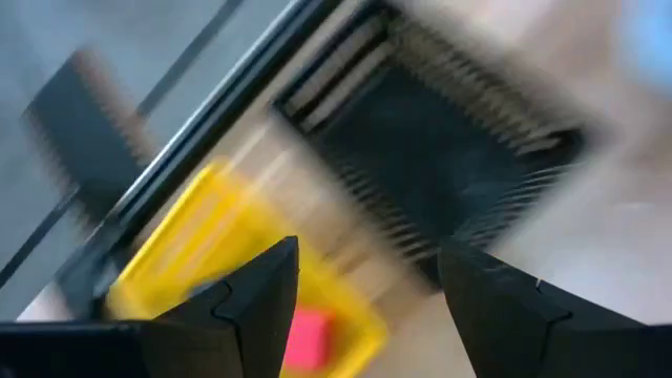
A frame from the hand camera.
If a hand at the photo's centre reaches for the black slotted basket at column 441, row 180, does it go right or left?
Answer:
right
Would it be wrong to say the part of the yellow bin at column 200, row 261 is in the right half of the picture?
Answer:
yes
